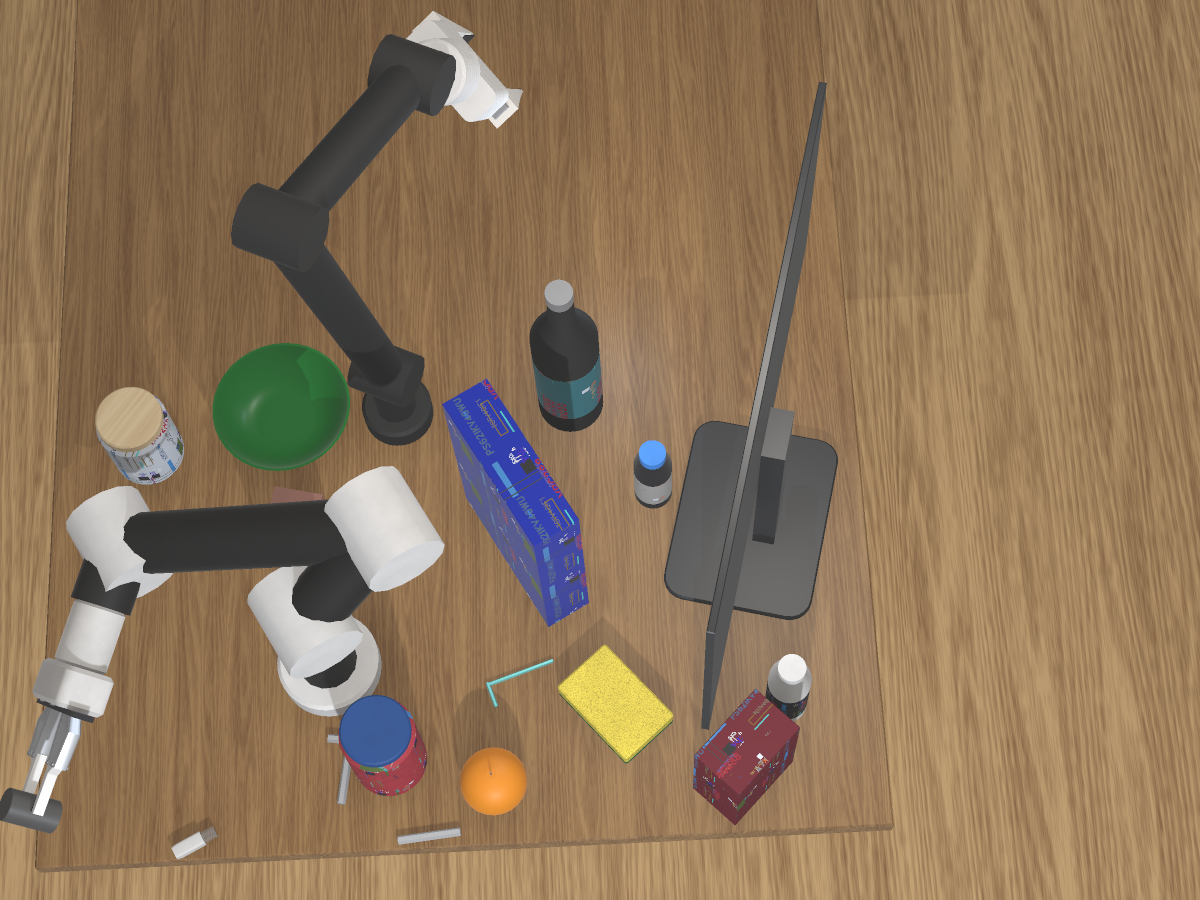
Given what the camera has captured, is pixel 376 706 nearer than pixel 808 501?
Yes

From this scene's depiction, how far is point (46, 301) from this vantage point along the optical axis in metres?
3.652

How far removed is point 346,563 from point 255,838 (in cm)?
39.6

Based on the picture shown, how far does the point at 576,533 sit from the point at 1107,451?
1493 mm

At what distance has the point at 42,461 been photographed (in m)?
3.549

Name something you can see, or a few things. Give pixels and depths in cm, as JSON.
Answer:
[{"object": "monitor", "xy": [715, 471], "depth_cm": 253.9}, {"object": "bottle", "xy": [566, 361], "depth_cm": 239.2}]

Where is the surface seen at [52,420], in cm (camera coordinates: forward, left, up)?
(357.5, 89.0, 4.8)

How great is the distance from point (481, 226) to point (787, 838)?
113.7 cm

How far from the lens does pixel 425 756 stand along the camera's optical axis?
2.415m

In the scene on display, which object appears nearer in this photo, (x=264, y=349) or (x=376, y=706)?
(x=376, y=706)

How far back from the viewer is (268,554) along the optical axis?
7.361ft

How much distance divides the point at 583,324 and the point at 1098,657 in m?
1.348

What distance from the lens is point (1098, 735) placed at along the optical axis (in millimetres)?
3335

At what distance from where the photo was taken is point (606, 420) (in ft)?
8.455

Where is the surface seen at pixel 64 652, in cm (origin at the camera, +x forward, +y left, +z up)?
(232.6, 56.6, -21.4)

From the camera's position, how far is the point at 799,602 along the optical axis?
2480 millimetres

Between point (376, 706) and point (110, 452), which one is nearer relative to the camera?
point (376, 706)

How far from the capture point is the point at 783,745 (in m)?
2.271
